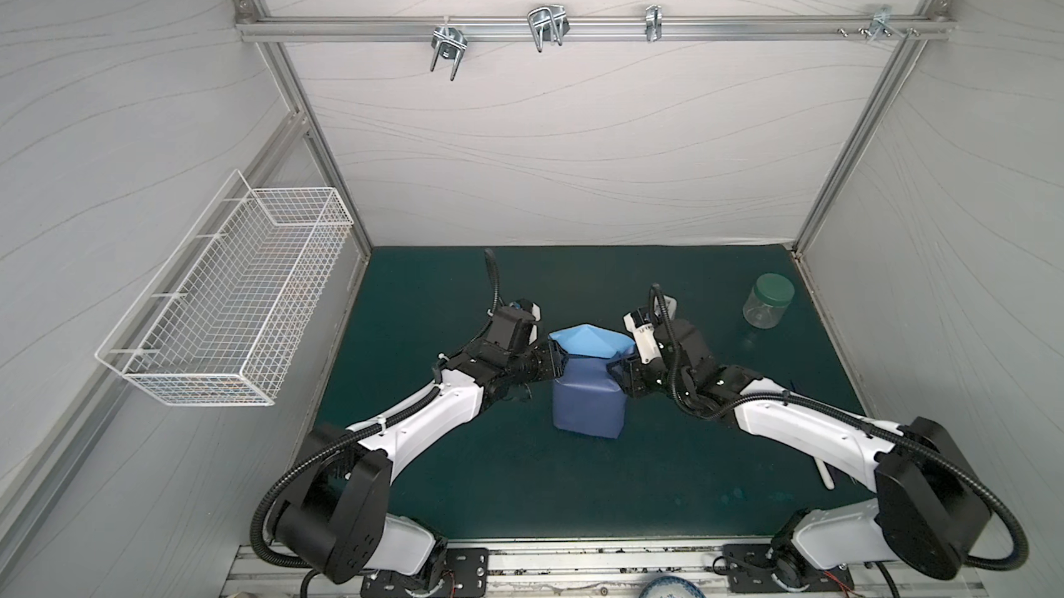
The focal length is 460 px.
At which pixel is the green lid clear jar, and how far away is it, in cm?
(766, 306), 102.7 cm
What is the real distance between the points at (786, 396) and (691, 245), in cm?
75.6
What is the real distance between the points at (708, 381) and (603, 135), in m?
0.606
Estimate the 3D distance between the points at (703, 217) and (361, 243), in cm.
91.6
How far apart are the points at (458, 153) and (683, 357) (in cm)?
71.4
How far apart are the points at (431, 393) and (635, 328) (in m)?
0.370
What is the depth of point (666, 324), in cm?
64.2
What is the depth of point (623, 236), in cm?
123.9
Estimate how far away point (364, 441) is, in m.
0.460
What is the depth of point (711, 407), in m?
0.624
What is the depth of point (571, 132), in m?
1.015
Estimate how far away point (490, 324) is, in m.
0.690
